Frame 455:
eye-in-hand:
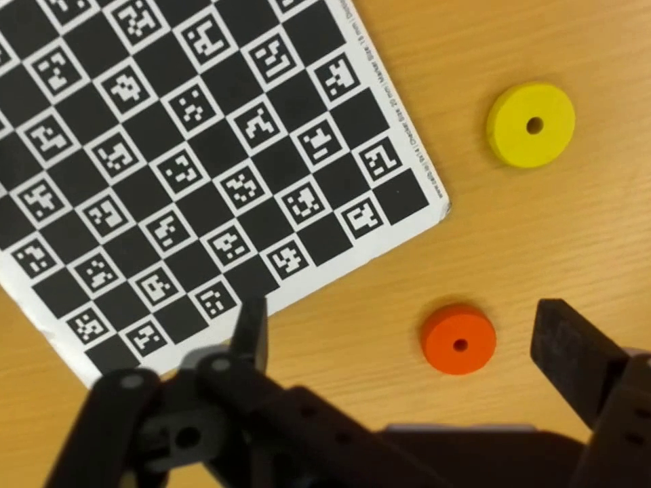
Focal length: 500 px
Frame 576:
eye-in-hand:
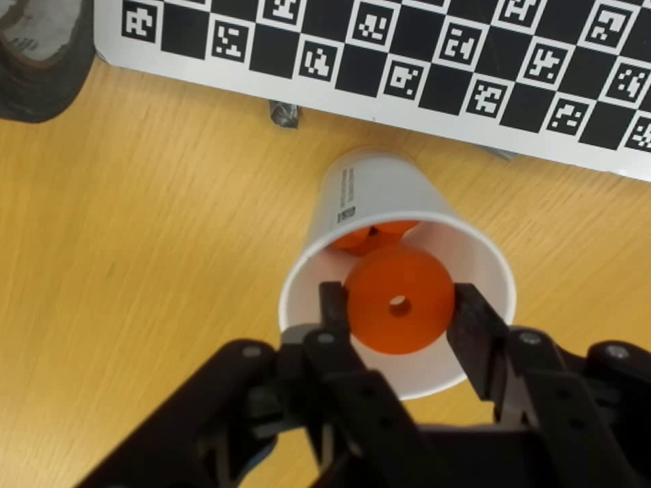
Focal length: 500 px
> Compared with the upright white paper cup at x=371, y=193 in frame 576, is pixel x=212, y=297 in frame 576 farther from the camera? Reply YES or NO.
YES
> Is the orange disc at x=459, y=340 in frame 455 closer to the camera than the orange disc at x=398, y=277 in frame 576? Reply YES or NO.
NO
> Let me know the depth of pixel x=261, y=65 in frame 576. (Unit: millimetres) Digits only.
224
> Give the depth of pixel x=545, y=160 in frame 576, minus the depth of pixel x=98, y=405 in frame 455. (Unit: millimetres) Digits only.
173
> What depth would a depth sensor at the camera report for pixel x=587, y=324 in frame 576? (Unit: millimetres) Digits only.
329
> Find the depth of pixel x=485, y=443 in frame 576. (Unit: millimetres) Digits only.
93
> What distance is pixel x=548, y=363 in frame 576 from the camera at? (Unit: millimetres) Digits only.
116
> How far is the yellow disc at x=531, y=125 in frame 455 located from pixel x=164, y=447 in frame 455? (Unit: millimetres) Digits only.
196
